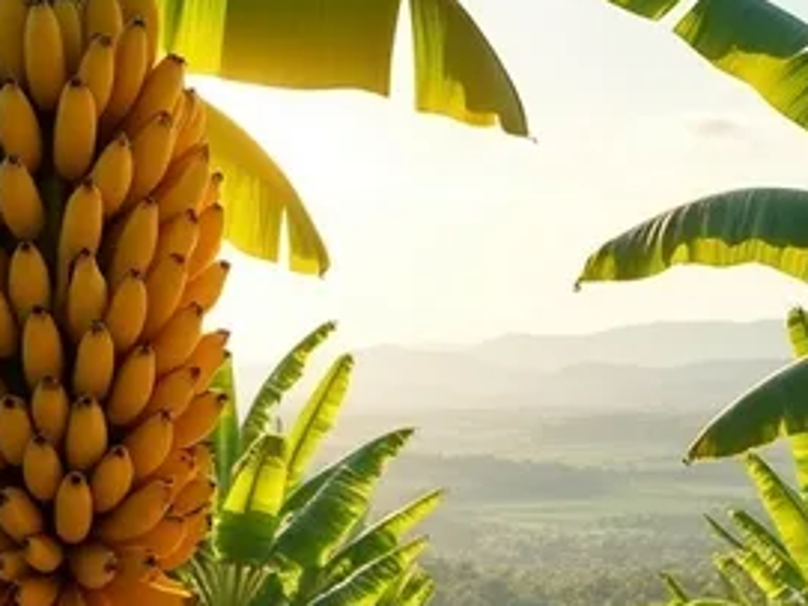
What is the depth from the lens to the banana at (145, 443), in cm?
371.1
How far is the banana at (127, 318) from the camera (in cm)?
364.3
